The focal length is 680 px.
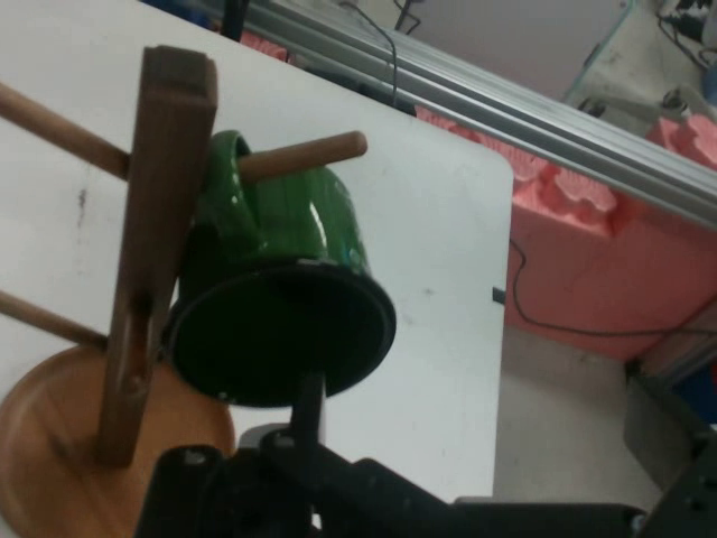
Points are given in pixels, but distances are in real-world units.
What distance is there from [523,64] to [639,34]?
5.889 ft

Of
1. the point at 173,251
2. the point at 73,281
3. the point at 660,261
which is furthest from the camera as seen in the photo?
the point at 660,261

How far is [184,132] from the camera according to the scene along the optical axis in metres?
0.207

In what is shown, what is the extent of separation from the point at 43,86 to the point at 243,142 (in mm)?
457

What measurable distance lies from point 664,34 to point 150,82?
9.778ft

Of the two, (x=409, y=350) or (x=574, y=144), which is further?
(x=574, y=144)

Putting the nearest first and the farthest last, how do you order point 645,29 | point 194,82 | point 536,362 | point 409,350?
point 194,82, point 409,350, point 536,362, point 645,29

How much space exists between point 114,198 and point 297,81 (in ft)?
0.904

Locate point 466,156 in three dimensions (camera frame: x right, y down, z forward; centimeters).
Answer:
(12.3, -12.9, 77.8)

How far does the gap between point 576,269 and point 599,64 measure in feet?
4.541

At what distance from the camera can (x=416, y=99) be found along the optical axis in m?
1.009

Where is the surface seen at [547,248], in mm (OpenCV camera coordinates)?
(348, -37, 1257)

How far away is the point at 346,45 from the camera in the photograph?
97.0cm

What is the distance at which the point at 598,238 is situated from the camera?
3.989 feet

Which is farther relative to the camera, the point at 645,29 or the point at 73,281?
the point at 645,29

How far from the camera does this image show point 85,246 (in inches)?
21.30

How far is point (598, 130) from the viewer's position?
1040mm

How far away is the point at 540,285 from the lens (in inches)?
52.61

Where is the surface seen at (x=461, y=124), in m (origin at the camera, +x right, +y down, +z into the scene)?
(0.156, -0.220, 1.040)

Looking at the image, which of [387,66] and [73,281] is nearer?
[73,281]

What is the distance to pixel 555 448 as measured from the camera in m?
1.329

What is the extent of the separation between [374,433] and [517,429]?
34.28 inches

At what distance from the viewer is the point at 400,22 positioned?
3.808ft
